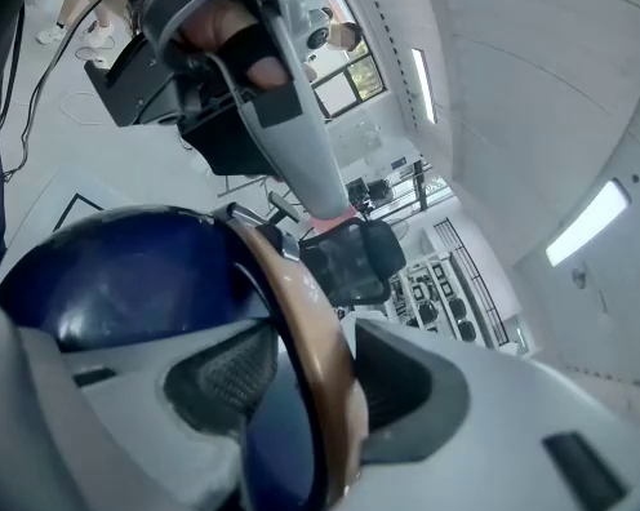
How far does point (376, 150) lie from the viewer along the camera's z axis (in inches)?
167.82

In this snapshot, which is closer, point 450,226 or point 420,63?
point 420,63

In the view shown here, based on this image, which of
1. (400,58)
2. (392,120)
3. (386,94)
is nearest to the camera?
(400,58)

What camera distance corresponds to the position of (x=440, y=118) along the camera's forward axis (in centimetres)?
239.2

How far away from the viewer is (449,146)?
2.634 m

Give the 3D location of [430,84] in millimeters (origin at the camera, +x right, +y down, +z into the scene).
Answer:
(1496, -2207, 1784)

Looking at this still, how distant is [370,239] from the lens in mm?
1035

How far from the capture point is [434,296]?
2657 mm

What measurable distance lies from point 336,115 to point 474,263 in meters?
7.035

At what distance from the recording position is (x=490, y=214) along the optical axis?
101.47 inches

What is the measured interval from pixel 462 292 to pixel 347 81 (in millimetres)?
4457

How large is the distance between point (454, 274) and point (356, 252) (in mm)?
2478

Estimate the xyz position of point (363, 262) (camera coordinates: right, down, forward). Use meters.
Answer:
(0.229, 0.040, 1.032)

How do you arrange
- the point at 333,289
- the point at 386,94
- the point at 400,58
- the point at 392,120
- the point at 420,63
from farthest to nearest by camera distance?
1. the point at 392,120
2. the point at 386,94
3. the point at 400,58
4. the point at 420,63
5. the point at 333,289

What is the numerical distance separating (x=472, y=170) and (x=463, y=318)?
2271 millimetres

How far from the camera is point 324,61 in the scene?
8.979 ft

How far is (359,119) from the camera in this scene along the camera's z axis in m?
3.589

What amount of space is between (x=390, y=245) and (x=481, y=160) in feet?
8.519

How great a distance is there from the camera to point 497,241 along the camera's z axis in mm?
2540

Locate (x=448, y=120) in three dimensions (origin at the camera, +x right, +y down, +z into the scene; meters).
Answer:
(1.961, -1.956, 2.187)

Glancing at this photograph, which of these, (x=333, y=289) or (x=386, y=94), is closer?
(x=333, y=289)

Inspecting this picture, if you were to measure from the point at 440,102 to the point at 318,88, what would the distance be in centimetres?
253.2

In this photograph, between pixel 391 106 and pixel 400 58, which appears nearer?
pixel 400 58
